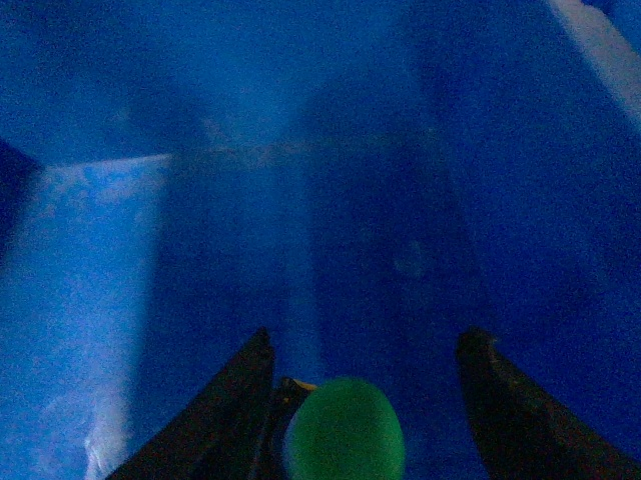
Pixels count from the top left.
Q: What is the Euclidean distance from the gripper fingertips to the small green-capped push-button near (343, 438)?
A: 2.4 cm.
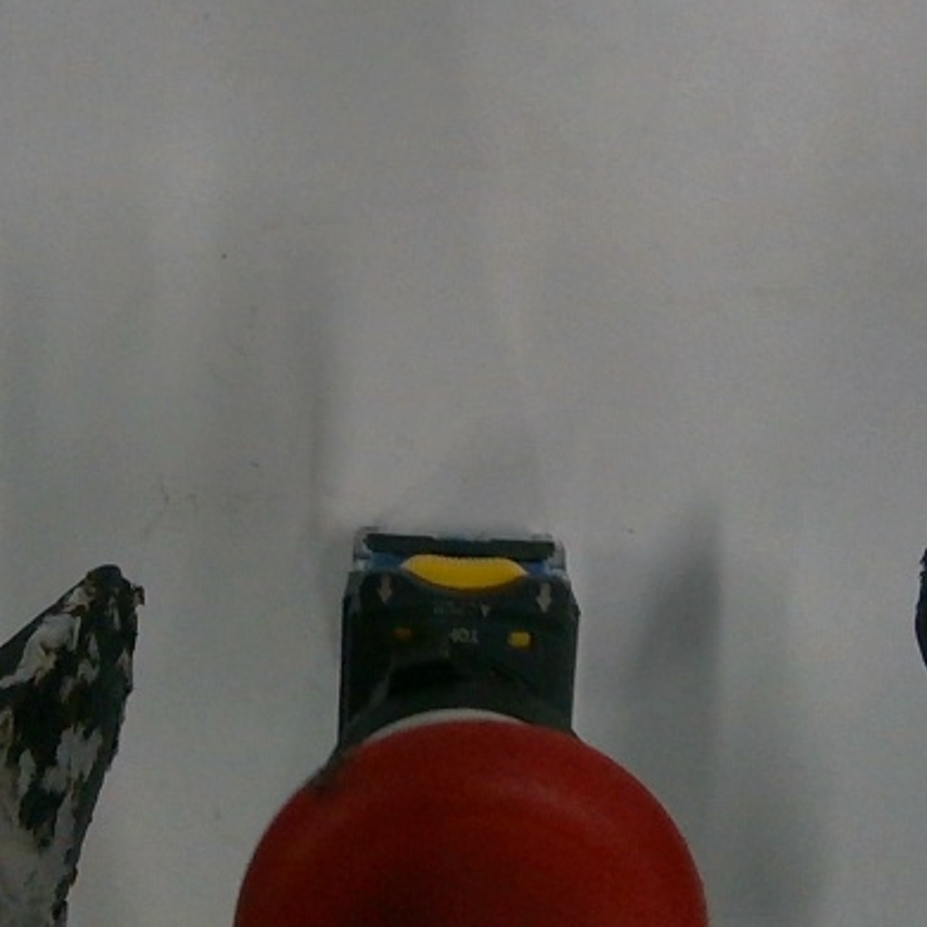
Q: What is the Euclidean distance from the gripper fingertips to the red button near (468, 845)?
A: 3.3 cm.
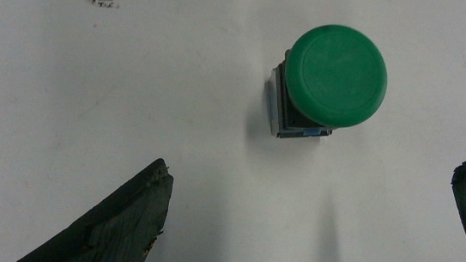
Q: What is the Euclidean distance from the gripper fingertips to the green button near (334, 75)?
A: 3.5 cm.
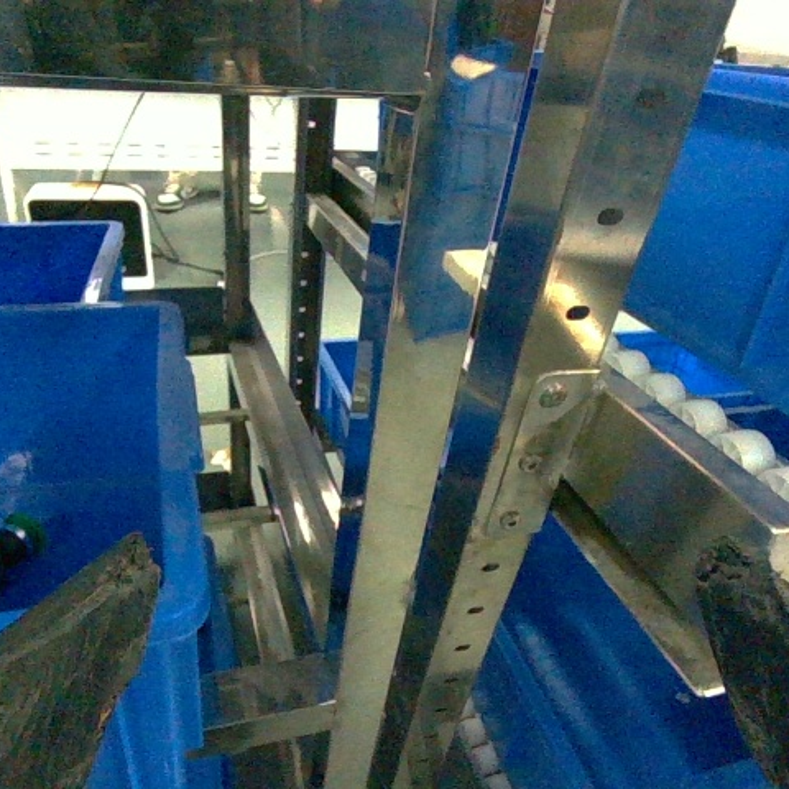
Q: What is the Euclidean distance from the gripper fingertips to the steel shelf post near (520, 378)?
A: 25.7 cm.
